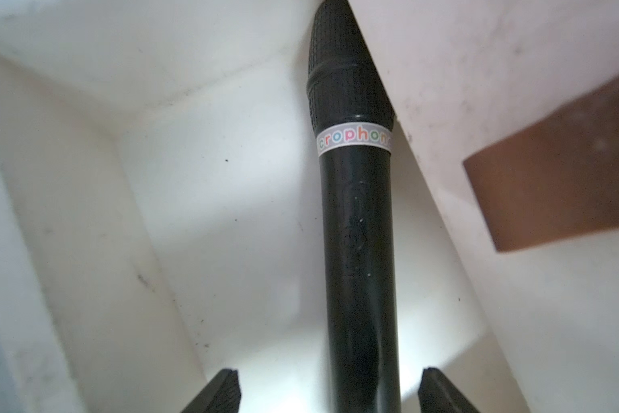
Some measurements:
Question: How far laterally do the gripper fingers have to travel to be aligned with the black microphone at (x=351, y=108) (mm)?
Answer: right: 6

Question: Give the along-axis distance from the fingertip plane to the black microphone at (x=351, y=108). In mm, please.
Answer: 66

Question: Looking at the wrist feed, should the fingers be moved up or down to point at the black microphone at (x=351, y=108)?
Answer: up

